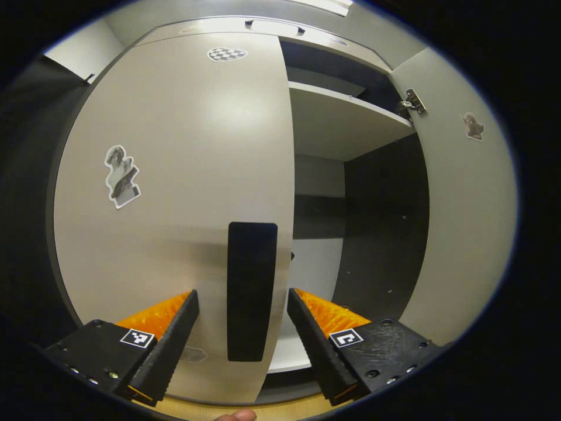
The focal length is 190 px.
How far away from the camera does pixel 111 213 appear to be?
0.344 ft

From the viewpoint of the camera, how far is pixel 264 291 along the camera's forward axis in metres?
0.103

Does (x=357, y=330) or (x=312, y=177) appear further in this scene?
(x=312, y=177)

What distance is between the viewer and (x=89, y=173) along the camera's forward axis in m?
0.097

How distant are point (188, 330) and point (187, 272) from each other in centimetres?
5.2

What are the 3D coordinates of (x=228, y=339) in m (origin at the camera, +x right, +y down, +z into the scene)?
(-0.032, 0.105, 0.100)

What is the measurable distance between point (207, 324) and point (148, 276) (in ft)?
0.228

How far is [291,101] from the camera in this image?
202 millimetres

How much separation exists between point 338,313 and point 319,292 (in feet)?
1.373

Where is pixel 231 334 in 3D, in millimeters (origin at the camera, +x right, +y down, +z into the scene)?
(-30, 98, 100)

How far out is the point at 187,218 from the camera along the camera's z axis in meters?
0.123

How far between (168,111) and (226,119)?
5.5cm

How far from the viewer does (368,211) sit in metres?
0.383

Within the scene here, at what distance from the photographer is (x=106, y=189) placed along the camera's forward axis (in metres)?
0.103

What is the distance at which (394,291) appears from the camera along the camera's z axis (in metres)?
0.270

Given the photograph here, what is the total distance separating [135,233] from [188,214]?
0.049 meters

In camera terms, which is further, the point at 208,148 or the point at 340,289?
the point at 340,289

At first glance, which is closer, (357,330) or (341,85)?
(357,330)

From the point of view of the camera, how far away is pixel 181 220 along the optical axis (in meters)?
0.121

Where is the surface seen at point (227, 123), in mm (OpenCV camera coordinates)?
(-40, -81, 132)

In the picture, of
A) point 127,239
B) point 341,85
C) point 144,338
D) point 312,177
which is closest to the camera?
point 144,338

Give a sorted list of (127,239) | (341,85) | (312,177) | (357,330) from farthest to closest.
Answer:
(312,177) → (341,85) → (127,239) → (357,330)

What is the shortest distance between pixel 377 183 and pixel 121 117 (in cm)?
42.7
